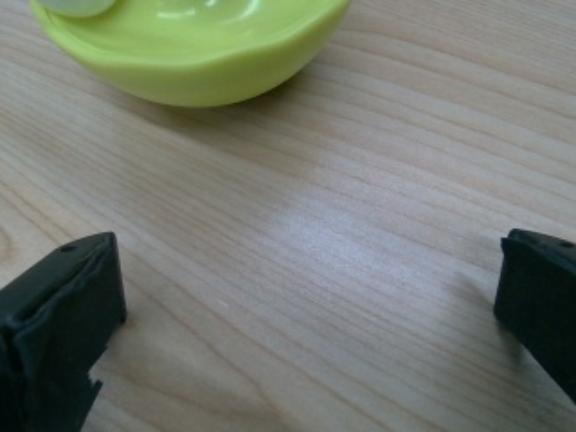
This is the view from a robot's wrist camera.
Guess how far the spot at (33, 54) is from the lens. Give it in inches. ~5.3 in
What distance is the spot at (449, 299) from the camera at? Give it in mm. ~100 mm
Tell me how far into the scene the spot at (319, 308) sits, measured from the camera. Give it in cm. ~9.8 cm
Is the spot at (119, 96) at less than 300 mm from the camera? yes
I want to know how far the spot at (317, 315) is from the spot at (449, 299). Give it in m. ~0.034 m
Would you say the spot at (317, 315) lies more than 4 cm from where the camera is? yes
